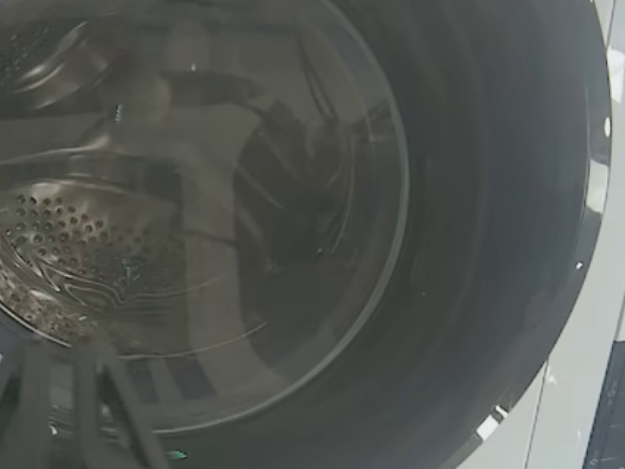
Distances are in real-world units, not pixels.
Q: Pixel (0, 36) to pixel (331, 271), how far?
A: Pixel (0, 36) and pixel (331, 271) sit about 22.5 cm from each other.
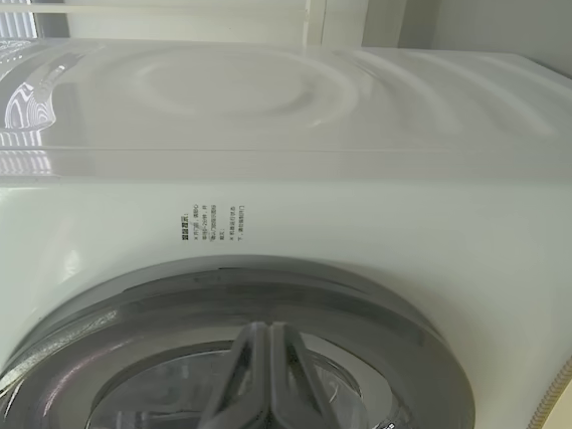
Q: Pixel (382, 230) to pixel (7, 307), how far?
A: Pixel (382, 230) and pixel (7, 307) sit about 29.0 cm from each other.
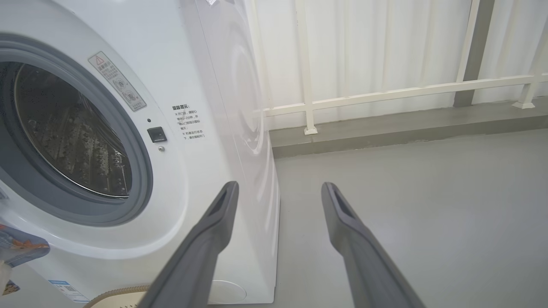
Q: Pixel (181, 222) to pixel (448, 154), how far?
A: Pixel (181, 222) and pixel (448, 154) sit about 103.5 cm from each other.
